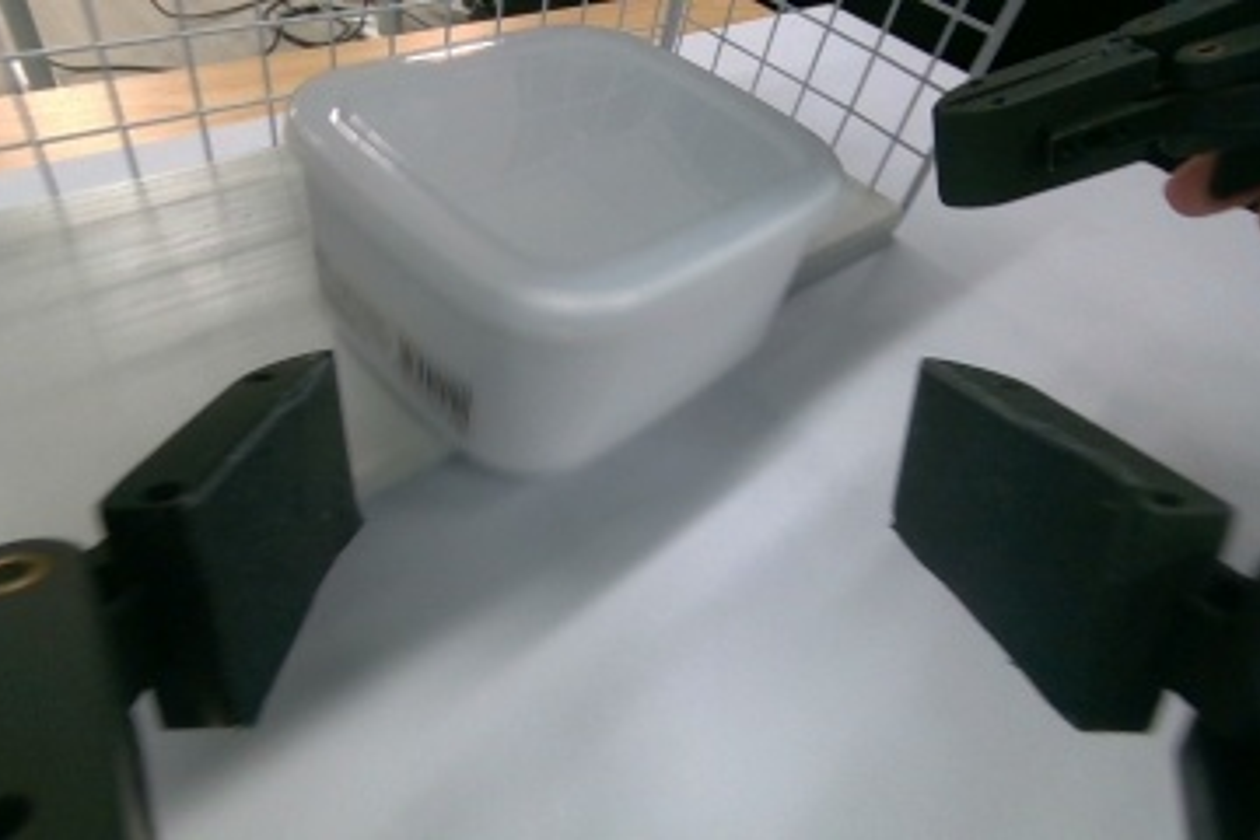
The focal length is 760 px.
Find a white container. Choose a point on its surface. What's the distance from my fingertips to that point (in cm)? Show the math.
Where the fingertips would meet: pixel (642, 433), depth ~ 11.2 cm
White container: pixel (603, 264), depth ~ 15.7 cm
Forward = object depth - fingertip depth = 15.7 - 11.2 = 4.5 cm
Right of the fingertips ~ -0.4 cm
Down from the fingertips ~ -3.4 cm
Distance = sqrt(forward**2 + right**2 + down**2) = sqrt(4.5**2 + (-0.4)**2 + (-3.4)**2) = 5.7 cm
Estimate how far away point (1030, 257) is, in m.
0.356
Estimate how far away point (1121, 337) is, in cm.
32.3
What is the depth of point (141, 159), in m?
0.278
